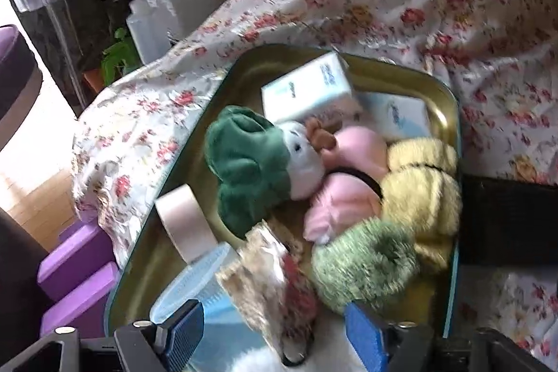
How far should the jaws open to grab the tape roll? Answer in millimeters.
26

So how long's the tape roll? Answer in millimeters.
47

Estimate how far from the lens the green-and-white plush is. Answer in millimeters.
225

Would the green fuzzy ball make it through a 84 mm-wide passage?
yes

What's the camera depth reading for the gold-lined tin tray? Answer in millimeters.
274

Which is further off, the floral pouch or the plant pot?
plant pot

